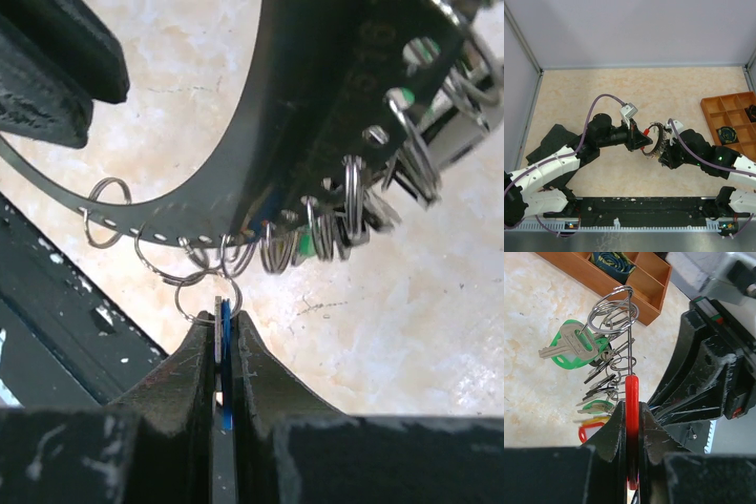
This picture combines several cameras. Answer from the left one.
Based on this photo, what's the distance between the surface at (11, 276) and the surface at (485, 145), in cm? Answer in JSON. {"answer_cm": 34.6}
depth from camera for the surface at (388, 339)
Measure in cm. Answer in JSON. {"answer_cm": 27.0}
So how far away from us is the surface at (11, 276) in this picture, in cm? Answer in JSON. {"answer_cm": 35.6}
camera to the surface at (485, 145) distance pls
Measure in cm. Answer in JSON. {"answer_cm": 25.0}
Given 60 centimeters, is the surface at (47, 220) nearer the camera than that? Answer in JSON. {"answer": true}
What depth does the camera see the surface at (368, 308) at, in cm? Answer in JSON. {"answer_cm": 27.3}
